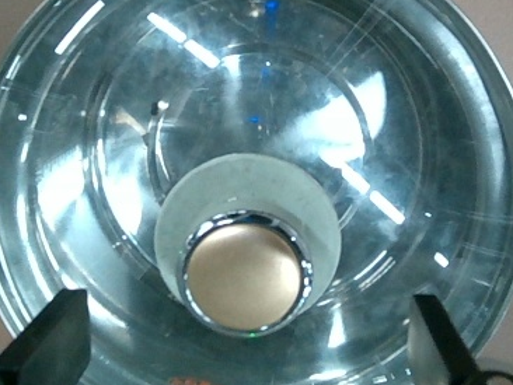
> what's the forward distance to the pot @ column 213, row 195 from the fingertips along the gripper's pointing direction
25 mm
> Do you need to move left to be aligned with the pot? True or false?
True
> For alignment with the pot, how much vertical motion in the tool frame does the gripper need?
Up: 34 mm
